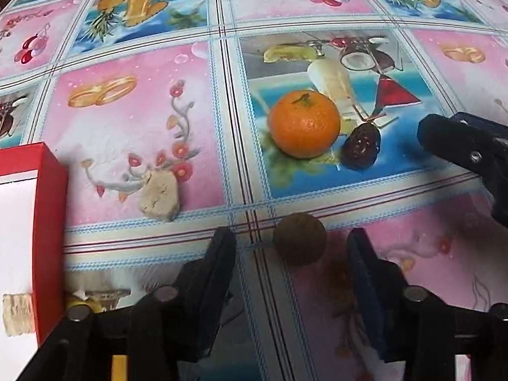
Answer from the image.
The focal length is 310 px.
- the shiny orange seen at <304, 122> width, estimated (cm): 3
